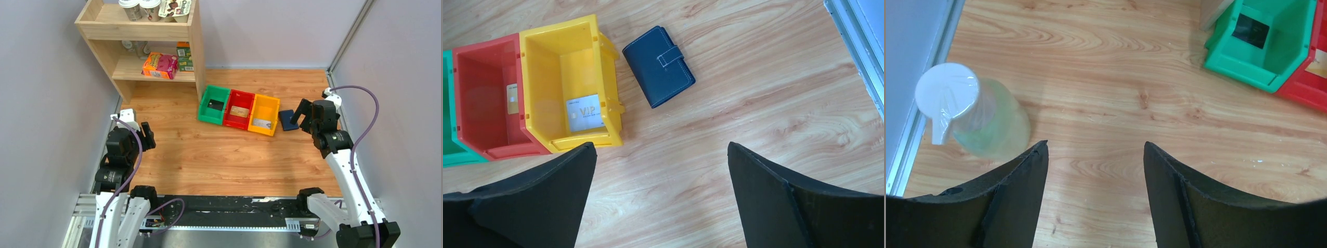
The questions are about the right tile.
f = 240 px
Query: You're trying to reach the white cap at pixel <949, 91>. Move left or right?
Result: left
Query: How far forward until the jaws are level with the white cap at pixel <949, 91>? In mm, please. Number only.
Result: 48
